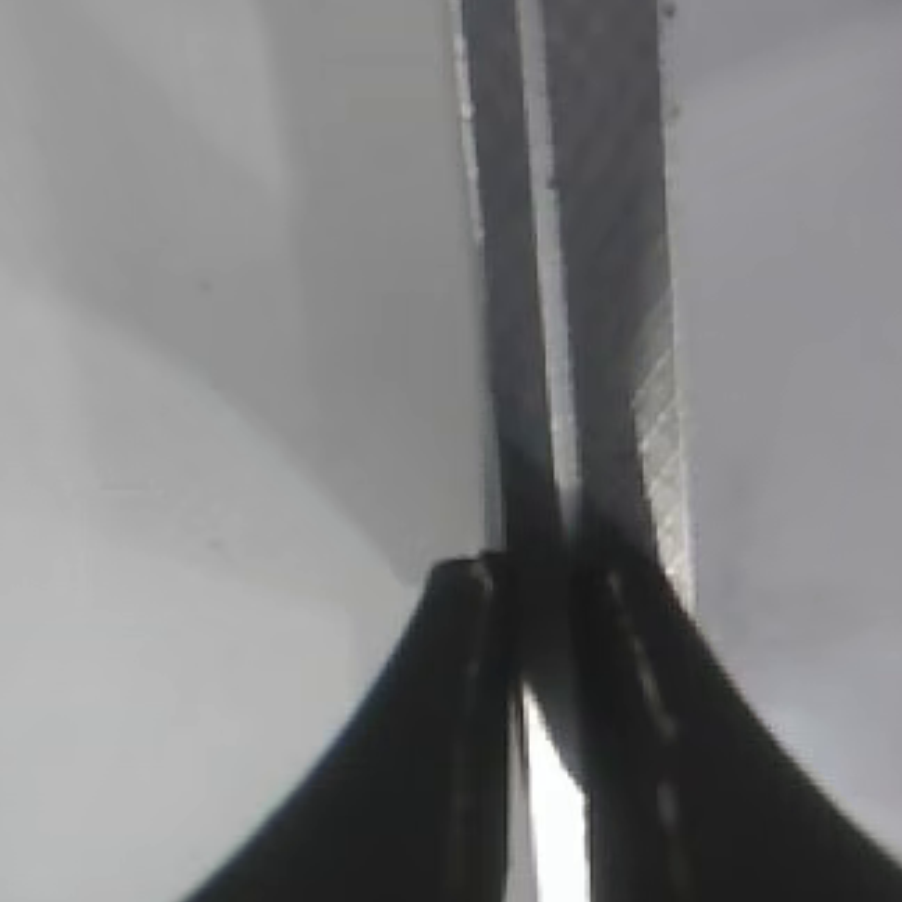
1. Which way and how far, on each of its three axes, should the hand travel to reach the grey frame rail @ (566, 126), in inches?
0.1 inches right / 1.7 inches up / 0.6 inches forward
